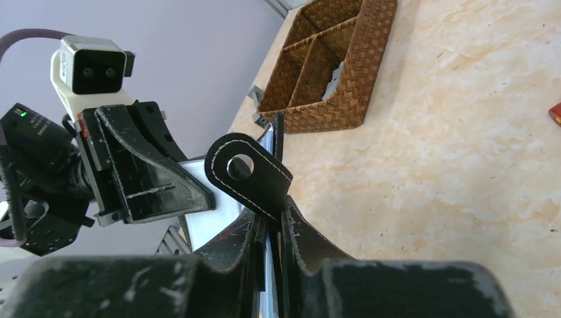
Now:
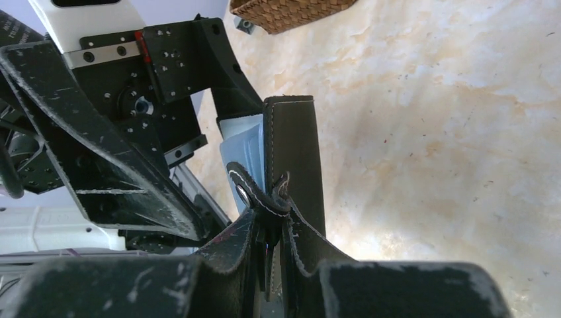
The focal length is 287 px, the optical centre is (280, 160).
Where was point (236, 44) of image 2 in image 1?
[249, 134]
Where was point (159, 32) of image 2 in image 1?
moved
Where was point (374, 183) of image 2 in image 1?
hidden
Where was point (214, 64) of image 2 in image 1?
moved
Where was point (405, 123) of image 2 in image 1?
[398, 223]
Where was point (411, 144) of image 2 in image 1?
[402, 240]
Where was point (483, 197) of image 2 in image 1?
hidden
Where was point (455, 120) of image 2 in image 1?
[435, 226]
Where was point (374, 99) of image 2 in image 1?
[372, 200]
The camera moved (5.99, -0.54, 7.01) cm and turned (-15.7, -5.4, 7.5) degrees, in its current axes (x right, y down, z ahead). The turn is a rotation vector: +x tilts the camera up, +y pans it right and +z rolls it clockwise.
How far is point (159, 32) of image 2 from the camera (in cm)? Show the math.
Same point in image 1: it moved, so can't triangulate
Estimated depth: about 19.0 cm
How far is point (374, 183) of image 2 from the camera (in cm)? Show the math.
Same point in image 1: hidden, so can't triangulate
Estimated depth: about 27.2 cm
